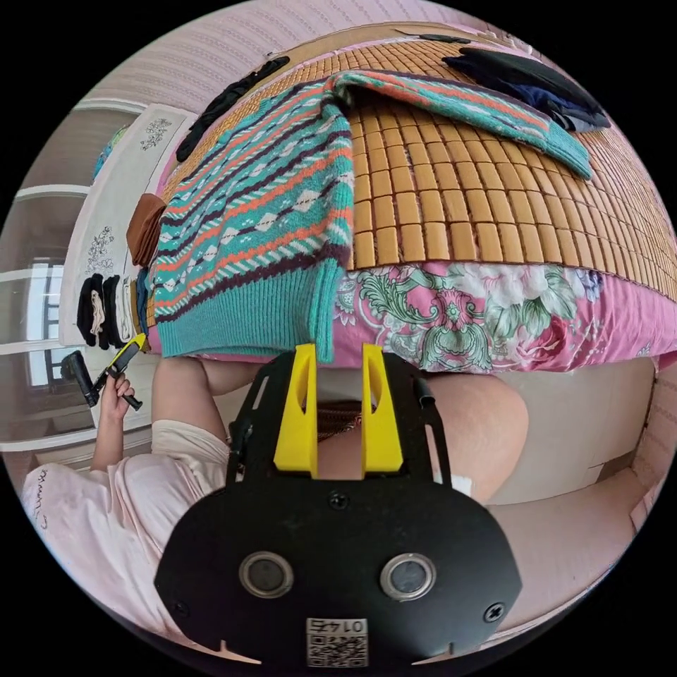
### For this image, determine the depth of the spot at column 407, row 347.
Looks like 21.8 centimeters.

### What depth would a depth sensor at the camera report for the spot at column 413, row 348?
Somewhere near 21.6 centimeters.

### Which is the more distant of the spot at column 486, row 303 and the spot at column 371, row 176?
Looks like the spot at column 371, row 176.

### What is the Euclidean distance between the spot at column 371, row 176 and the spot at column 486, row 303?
Straight line: 20.7 centimeters.

